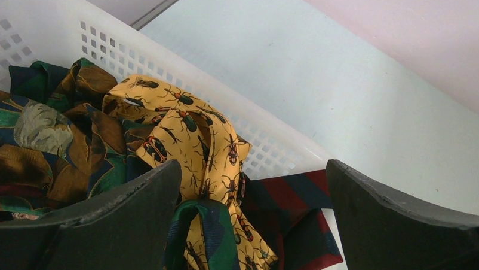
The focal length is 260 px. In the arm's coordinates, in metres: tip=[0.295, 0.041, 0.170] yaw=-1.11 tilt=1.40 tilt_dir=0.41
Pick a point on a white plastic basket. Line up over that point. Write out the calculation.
White plastic basket: pixel (57, 30)
Spot straight below the gripper: (222, 201)
Error right in the picture ≈ -0.169 m
Error up in the picture ≈ 0.144 m
Picture right, in the arm's axes = (cos(yaw), sin(yaw)) = (cos(-1.11), sin(-1.11)) = (0.445, -0.896)
Picture up, in the arm's axes = (-sin(yaw), cos(yaw)) = (0.896, 0.445)
Move = error right × picture right + error up × picture up = -0.169 × (0.445, -0.896) + 0.144 × (0.896, 0.445) = (0.054, 0.216) m
Target = tip + move = (0.295, 0.041) + (0.054, 0.216) = (0.349, 0.257) m
Distance to move = √(0.054² + 0.216²) = 0.223 m
Lined up before the move (within 0.02 m)? 0.223 ≥ 0.02, so no
